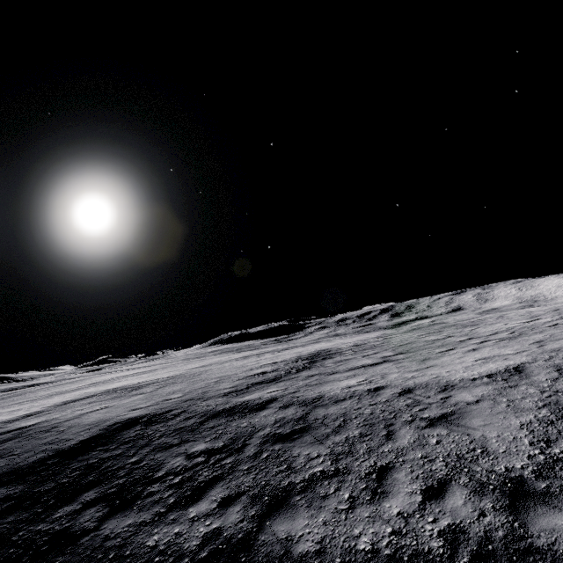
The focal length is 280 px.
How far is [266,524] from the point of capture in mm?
5191

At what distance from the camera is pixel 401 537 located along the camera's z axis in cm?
423

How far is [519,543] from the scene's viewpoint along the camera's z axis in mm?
3707

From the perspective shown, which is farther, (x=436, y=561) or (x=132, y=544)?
(x=132, y=544)

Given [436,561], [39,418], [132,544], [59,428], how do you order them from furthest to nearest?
1. [39,418]
2. [59,428]
3. [132,544]
4. [436,561]

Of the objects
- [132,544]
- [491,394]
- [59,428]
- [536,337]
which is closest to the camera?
[132,544]

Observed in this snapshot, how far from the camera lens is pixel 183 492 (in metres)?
6.79

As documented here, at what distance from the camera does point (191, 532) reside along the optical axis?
5.48m

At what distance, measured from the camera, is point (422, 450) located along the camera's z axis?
19.7 ft

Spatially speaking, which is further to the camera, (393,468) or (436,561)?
(393,468)

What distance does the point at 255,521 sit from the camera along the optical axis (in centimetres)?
534

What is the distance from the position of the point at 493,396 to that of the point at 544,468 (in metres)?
2.81

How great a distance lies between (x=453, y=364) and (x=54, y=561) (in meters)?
12.3

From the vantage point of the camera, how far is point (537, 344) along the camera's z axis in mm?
10758

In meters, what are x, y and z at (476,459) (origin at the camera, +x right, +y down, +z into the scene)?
(3.70, 3.38, 5.34)

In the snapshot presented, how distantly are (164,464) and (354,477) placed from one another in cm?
571

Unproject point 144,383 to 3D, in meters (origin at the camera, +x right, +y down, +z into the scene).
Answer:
(-11.66, 8.74, 24.00)

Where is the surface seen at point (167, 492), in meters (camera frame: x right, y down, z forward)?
(-2.82, 5.21, 6.96)

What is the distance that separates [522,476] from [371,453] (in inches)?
106

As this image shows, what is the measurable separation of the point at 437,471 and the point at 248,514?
12.2 feet

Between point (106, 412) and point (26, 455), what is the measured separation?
3963 millimetres

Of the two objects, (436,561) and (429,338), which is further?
(429,338)

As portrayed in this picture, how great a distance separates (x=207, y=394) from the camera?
14680 millimetres
